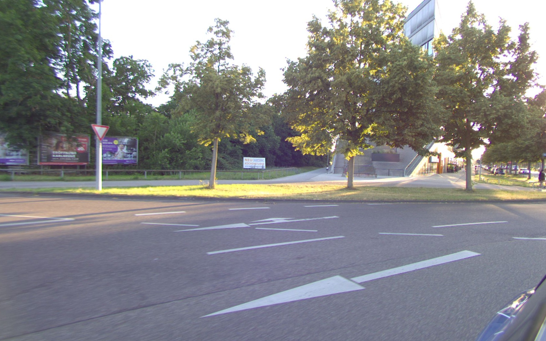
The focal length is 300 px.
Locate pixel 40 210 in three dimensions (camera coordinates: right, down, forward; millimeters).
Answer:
(-6804, 1136, 8609)

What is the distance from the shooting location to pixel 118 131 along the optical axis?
27.3 m

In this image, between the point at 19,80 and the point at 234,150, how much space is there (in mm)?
27505

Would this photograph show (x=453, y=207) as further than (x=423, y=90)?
No

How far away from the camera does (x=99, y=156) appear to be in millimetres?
26880

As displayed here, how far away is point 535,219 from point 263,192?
10.2 meters

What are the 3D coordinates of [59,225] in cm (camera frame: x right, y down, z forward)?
(-492, 121, 679)

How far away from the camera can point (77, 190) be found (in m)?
12.9

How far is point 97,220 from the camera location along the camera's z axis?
7.35m

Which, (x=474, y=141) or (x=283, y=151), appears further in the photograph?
(x=283, y=151)

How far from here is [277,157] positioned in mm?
68265

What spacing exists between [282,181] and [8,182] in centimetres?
1695

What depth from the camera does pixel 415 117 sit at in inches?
634

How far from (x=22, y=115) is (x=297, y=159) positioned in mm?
57661

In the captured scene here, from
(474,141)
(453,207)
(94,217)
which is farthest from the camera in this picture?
(474,141)

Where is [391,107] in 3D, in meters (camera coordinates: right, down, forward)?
(6.42, -3.29, 16.20)

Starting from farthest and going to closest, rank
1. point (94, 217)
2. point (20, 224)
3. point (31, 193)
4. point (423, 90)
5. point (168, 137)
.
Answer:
point (168, 137)
point (423, 90)
point (31, 193)
point (94, 217)
point (20, 224)

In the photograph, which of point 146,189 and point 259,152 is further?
point 259,152

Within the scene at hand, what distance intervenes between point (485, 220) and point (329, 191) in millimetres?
8775

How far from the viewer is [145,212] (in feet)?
29.0

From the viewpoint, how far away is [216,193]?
12797 millimetres

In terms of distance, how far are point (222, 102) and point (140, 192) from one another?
6068mm

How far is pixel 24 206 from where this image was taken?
364 inches
